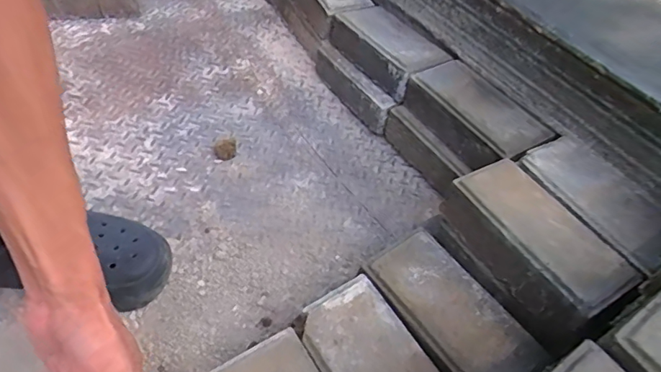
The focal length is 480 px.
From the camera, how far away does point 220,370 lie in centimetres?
46.0

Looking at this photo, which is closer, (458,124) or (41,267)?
(41,267)

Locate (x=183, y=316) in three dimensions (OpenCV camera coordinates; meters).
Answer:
(-0.176, 0.156, 0.581)

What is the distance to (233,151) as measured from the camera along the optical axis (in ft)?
2.511

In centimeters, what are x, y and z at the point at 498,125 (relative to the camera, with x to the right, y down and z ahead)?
(23.7, -8.6, 68.3)

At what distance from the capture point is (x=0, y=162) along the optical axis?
30.7 cm

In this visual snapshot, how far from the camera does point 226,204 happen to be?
2.354 feet

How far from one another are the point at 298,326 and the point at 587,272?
1.023 feet

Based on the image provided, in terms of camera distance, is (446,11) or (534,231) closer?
(534,231)

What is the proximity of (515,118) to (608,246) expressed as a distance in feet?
0.817

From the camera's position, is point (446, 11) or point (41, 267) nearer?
point (41, 267)

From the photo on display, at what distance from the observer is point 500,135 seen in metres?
0.671

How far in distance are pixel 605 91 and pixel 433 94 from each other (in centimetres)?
22.7

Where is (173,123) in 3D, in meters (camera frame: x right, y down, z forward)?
(-0.260, -0.104, 0.806)

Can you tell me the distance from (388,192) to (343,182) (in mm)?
73

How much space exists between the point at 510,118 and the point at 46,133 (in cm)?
61.8

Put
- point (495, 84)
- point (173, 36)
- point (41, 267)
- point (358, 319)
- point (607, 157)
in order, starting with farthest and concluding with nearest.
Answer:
point (173, 36) > point (495, 84) > point (607, 157) > point (358, 319) > point (41, 267)

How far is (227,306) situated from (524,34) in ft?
1.827

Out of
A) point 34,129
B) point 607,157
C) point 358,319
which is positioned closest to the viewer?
point 34,129

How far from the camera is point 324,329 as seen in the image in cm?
50.7

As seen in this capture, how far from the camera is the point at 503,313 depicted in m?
0.551

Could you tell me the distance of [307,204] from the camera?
0.737 meters

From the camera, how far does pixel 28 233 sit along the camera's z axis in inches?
13.12
